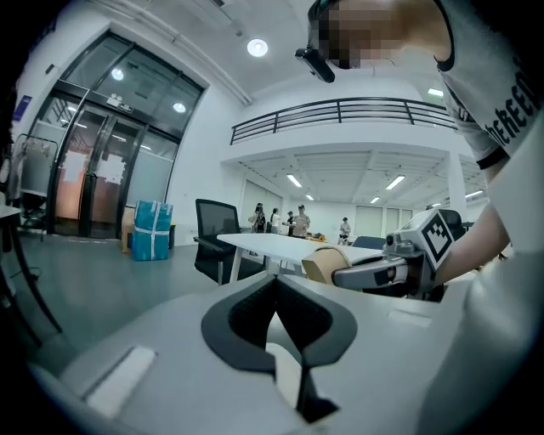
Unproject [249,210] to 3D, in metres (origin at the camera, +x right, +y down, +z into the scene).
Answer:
(-0.886, -0.125, 4.642)

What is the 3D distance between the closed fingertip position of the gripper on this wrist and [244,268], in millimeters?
993

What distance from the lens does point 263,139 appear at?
2682 mm

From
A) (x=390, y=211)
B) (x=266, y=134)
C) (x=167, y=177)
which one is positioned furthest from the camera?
(x=390, y=211)

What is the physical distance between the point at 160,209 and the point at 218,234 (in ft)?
4.008

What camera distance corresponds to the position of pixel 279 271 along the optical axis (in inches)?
85.86

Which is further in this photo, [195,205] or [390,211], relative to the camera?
[390,211]

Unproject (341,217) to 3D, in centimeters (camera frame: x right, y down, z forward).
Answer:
(307.3, 15.6, 544.8)

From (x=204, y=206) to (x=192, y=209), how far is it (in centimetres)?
217.7

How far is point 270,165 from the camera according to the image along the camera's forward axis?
3.841 meters

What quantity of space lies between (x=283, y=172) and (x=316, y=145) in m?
2.097

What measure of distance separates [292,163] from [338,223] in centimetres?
377.8

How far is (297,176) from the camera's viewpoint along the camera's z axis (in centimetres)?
423.8

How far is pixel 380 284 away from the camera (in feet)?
0.414

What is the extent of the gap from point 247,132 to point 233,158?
35.90 inches

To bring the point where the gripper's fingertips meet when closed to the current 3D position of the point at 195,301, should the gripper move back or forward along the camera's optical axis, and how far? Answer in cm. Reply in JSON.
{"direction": "back", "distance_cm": 5.4}

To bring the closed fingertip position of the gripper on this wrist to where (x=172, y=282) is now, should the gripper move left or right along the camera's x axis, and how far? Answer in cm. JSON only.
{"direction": "left", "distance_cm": 114.9}

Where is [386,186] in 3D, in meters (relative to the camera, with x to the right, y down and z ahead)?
(3.856, -0.933, 3.520)

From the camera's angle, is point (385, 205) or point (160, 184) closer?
point (160, 184)

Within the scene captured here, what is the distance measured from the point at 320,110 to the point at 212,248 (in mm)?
3257

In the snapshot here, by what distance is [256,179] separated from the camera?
4.695 m

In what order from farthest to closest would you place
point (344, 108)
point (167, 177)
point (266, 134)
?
point (266, 134), point (167, 177), point (344, 108)

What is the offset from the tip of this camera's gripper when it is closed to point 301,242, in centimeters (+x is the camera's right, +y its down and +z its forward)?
(17.6, 13.9, 72.1)

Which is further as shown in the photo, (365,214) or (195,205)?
(365,214)

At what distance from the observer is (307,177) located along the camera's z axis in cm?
426.2

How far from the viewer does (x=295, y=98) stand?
2.670 meters

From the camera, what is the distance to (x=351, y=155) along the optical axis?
254.9 cm
